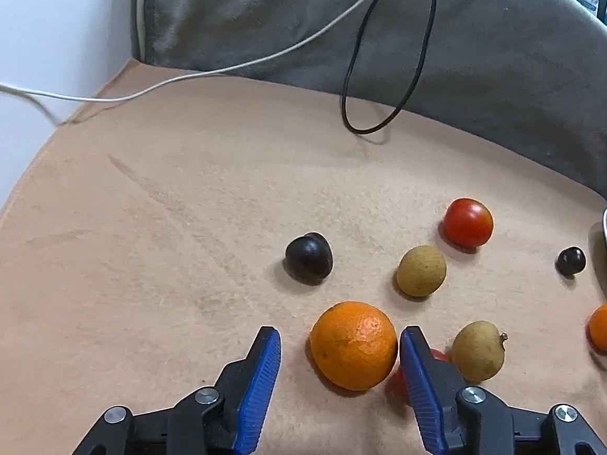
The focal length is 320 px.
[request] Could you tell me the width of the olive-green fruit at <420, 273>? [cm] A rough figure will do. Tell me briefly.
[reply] roughly 3 cm
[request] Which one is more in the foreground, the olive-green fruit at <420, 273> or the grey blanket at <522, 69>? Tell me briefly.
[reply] The olive-green fruit, I think.
